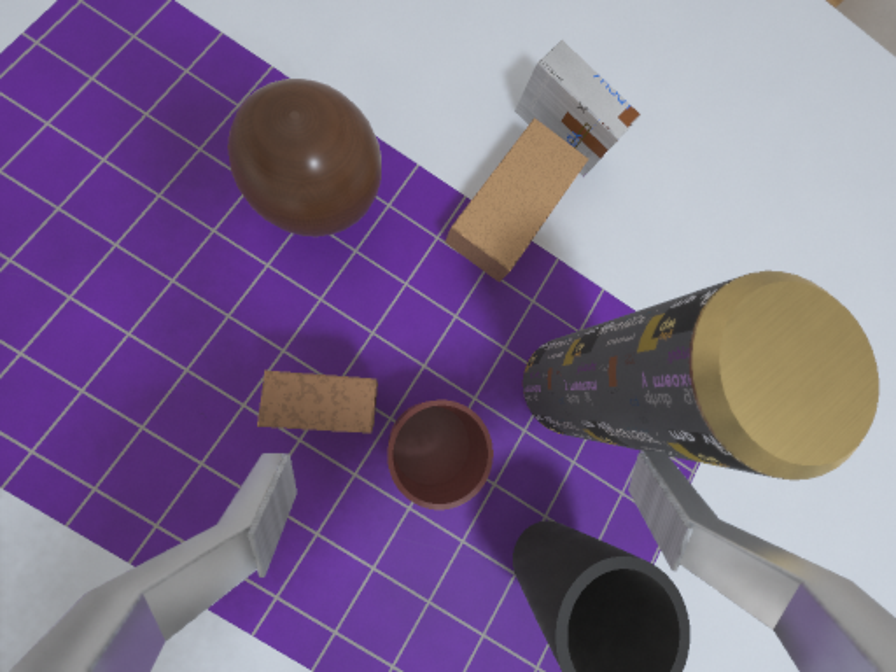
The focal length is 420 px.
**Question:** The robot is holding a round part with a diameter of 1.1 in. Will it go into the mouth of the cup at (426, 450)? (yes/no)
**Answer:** yes

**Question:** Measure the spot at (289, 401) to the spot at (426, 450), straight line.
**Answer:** 3.1 in

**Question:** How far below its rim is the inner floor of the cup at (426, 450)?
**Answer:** 1.4 in

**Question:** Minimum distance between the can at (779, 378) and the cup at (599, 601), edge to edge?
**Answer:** 1.5 in

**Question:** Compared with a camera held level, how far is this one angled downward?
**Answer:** 78°

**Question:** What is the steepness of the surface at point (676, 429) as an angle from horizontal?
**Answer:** 90°

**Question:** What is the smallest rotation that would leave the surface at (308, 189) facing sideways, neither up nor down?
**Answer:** 41°

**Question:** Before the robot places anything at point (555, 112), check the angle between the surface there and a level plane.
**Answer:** 90°

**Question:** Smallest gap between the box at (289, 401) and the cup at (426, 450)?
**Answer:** 0.3 in

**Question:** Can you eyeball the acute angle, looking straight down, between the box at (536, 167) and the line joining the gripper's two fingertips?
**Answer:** 55°

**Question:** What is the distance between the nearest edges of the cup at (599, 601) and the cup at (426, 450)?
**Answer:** 1.6 in

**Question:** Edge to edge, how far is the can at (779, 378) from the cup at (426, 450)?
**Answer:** 1.3 in

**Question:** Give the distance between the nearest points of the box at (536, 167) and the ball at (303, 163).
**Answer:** 1.6 in

